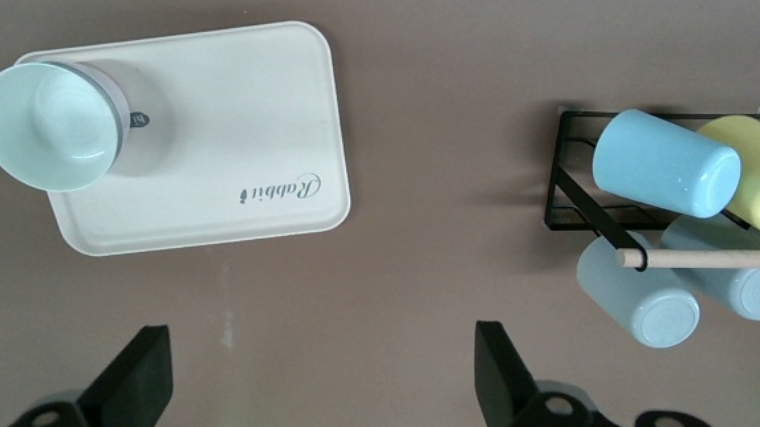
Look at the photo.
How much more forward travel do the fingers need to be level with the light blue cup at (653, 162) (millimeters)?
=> Approximately 235 millimeters.
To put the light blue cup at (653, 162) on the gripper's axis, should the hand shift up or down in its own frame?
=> The gripper should go up.
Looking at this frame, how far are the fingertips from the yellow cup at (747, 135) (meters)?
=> About 0.430 meters straight-line.
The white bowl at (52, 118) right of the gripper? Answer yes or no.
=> no
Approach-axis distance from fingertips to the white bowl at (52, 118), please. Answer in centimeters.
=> It's 32.5 centimeters.
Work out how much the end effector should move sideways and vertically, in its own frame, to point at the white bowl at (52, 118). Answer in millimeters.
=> It's 281 millimeters to the left and 53 millimeters up in the gripper's frame.
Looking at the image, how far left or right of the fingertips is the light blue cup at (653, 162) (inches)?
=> Looks like 9.4 inches to the right.
